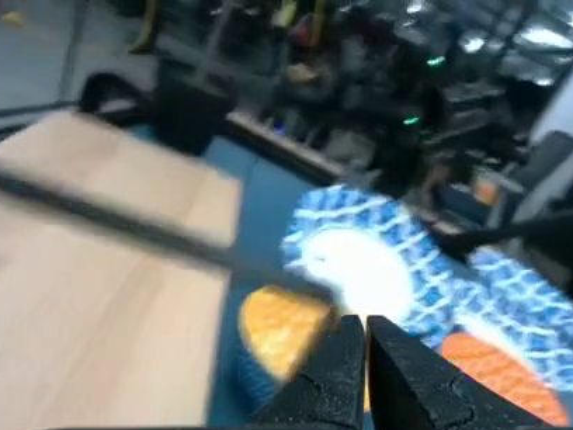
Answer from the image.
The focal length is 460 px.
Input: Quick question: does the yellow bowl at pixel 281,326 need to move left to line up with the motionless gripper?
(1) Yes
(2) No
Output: 2
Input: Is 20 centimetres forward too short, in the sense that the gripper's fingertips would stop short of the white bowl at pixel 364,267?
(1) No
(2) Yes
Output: 2
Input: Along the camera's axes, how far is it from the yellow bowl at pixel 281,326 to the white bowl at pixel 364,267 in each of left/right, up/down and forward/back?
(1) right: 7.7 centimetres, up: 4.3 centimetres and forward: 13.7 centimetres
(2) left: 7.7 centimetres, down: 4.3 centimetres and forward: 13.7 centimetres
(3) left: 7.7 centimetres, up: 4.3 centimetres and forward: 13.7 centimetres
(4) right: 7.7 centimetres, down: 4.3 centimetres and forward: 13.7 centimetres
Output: 1
